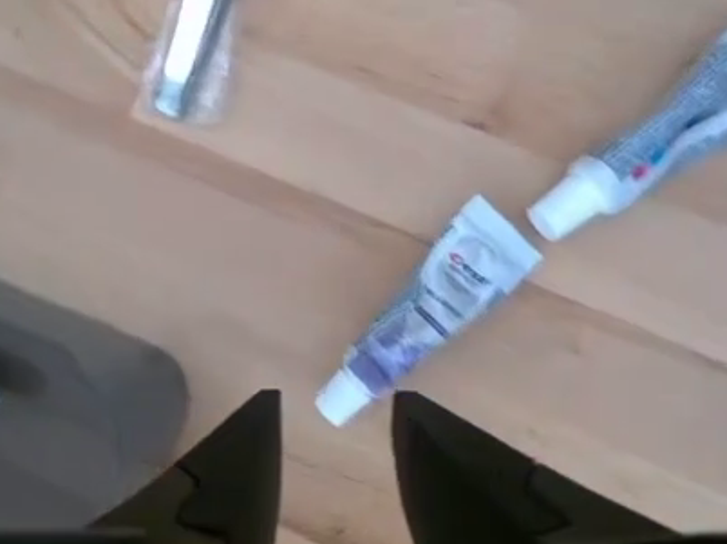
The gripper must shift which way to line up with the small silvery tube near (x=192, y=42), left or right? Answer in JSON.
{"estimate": "left"}
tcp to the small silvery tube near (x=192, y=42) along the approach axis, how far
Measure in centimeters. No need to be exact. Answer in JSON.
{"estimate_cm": 16}
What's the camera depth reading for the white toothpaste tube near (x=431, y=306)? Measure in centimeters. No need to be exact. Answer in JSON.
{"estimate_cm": 22}
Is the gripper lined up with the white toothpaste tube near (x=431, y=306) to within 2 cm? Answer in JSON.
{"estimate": false}
